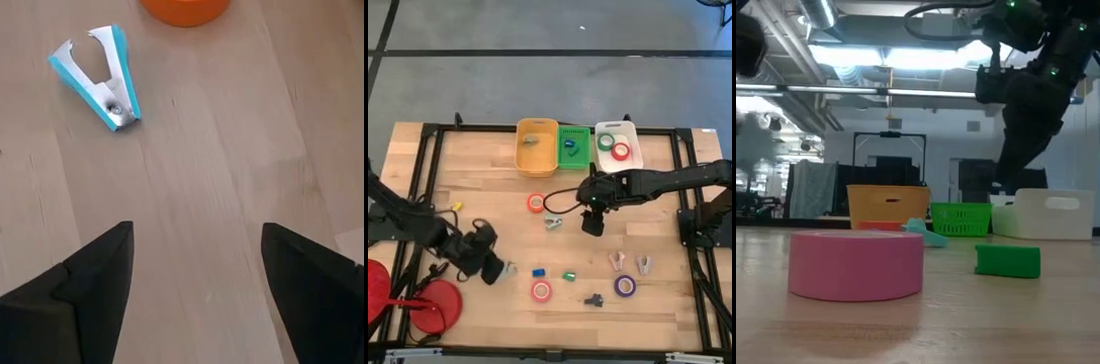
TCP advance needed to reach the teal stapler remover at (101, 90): 9.2 centimeters
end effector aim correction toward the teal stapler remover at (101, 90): left: 4.9 centimeters, up: 3.9 centimeters
